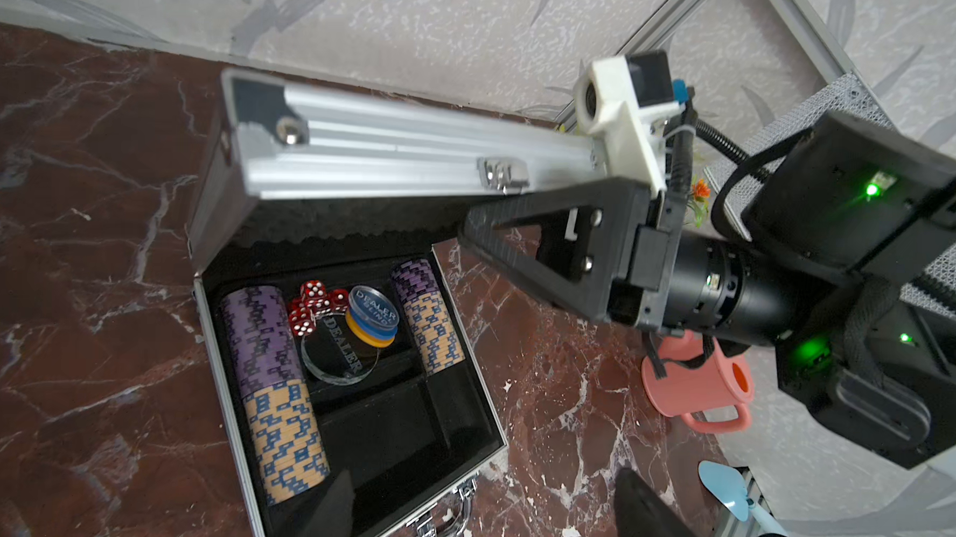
Q: how much do we shift the wrist sideways to center the fingers on the poker set case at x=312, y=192
A: Roughly 0.053 m to the left for the poker set case.
Q: How far is the poker set case beyond where the jaws currently end, along the gripper axis?
A: 0.053 m more.
Q: From the camera's perspective on the wrist, up or down to point at the poker set case?
A: Looks like up.
